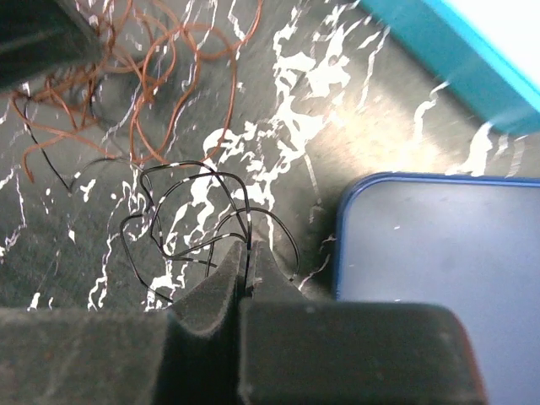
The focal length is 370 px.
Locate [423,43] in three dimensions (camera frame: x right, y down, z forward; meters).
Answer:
(0.080, -0.083, 0.190)

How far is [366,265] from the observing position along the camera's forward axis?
0.715 feet

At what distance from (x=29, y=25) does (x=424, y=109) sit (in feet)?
0.67

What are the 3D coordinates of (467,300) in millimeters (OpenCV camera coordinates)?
(114, 57, 210)

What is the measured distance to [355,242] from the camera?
21.9 centimetres

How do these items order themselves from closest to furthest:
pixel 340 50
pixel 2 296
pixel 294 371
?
pixel 294 371, pixel 340 50, pixel 2 296

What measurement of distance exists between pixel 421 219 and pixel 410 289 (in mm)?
42

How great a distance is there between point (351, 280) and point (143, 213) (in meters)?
0.14

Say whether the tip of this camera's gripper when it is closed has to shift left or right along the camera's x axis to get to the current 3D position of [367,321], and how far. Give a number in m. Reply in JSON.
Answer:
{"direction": "right", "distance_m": 0.017}

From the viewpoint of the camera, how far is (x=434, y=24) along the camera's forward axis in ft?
0.56

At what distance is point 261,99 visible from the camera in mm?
223

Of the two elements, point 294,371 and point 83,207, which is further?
point 83,207

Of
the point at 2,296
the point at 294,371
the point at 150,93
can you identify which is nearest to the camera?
the point at 294,371

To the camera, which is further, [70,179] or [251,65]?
[70,179]

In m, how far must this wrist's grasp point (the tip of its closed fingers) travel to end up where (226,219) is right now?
0.09

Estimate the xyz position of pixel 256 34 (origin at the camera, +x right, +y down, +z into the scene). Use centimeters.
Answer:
(-0.8, -10.2, 22.1)

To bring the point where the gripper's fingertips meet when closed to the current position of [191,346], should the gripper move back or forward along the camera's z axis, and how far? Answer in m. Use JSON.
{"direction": "back", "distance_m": 0.105}

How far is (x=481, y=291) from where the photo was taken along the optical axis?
0.682ft

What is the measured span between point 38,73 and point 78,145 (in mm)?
70

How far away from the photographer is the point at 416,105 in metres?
0.21

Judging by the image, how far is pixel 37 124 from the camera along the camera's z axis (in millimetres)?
250

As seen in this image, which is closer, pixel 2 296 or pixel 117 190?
pixel 117 190

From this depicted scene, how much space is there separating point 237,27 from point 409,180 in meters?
0.14

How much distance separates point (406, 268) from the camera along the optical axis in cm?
21.4

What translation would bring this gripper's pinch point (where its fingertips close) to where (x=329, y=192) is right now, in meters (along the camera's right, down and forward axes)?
(0.044, -0.025, 0.071)

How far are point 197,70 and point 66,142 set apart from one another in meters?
0.10

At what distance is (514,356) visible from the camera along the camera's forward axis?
8.15 inches
